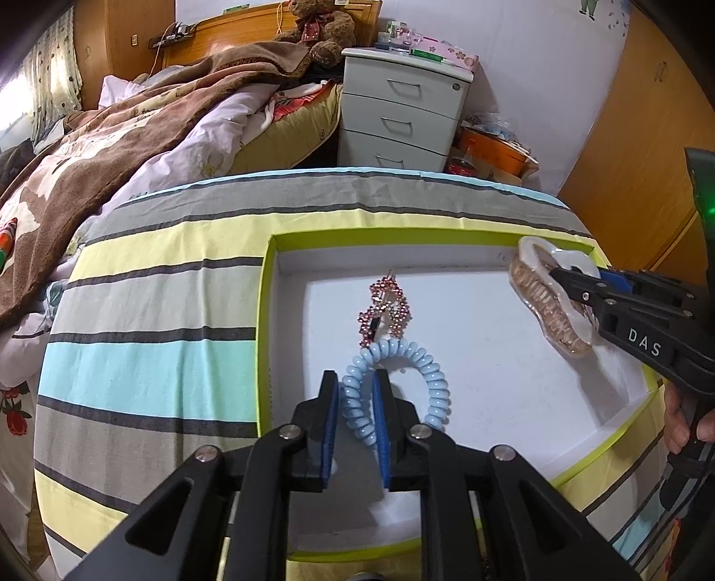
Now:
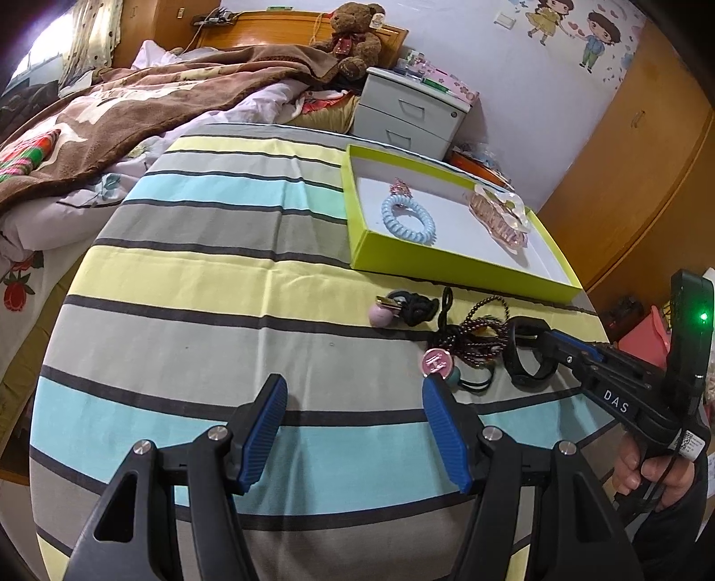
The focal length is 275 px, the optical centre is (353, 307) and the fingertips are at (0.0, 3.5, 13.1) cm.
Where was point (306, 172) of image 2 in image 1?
[216, 304]
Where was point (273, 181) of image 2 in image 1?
[168, 346]
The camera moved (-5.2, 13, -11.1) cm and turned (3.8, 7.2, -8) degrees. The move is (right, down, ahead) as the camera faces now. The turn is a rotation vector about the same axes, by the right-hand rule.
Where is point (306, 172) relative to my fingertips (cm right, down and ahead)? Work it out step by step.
Match in image 1: (216, 304)
Lens distortion: large, but it mostly cancels out here
With the camera's turn undone = (216, 304) rotated by (-3.8, -7.2, 8) degrees = (171, 300)
Parallax in x = 171 - 306 = -135 px
Pixels from centre = 171 - 353 = -182 px
Depth = (focal length * move right - pixels from centre * move ahead) / parallax = (275 * (-5.2) - (-182) * (-11.1)) / (-135) = (-1430 - 2020.2) / (-135) = -3450.2 / (-135) = 25.6 cm
Right of the camera: about -4.9 cm
Down from the camera: about -13.9 cm
Offset = (right, down, depth) - fingertips = (-4.9, -13.9, 25.6) - (0.0, 3.5, 13.1) = (-4.9, -17.4, 12.5) cm
Between the fingers? no
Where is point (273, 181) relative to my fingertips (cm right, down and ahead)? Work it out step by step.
Match in image 1: (168, 346)
Lens distortion: too large to triangulate
Estimated depth: about 22.6 cm
Right of the camera: about -7.3 cm
Down from the camera: about -11.5 cm
Offset = (right, down, depth) - fingertips = (-7.3, -11.5, 22.6) - (0.0, 3.5, 13.1) = (-7.3, -15.0, 9.5) cm
Between the fingers? no
